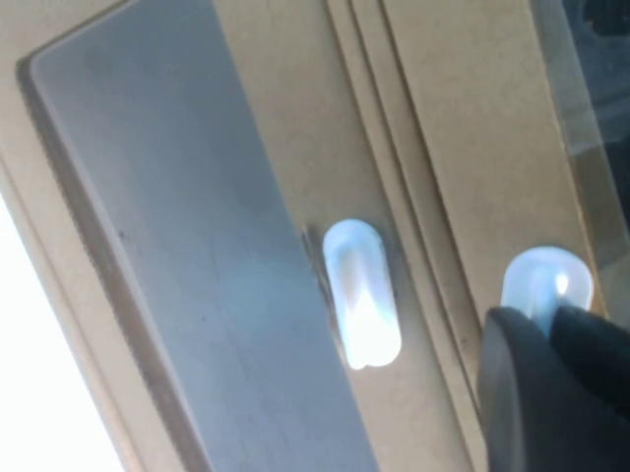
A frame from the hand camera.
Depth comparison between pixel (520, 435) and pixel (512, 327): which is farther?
pixel (512, 327)
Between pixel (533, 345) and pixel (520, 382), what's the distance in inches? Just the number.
0.5
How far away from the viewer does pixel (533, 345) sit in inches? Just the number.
3.9
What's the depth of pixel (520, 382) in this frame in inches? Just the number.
3.4
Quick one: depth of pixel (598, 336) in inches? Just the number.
4.0
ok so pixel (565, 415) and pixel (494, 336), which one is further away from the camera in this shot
pixel (494, 336)
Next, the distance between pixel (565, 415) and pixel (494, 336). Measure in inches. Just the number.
1.2
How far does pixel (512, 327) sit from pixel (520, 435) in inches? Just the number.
1.4
